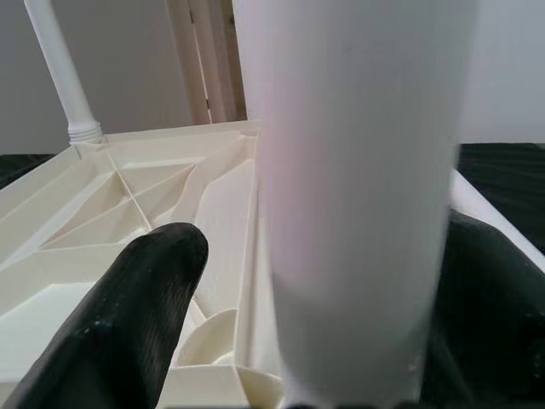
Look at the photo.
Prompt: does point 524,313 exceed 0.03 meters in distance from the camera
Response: Yes.

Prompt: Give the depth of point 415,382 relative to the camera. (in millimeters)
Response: 70 millimeters.

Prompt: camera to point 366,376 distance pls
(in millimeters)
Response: 69 millimeters.

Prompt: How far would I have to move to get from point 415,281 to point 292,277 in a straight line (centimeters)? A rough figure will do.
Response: 2 centimeters.

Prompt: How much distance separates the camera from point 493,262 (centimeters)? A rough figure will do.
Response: 6 centimeters.

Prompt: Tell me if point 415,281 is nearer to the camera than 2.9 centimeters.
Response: No.

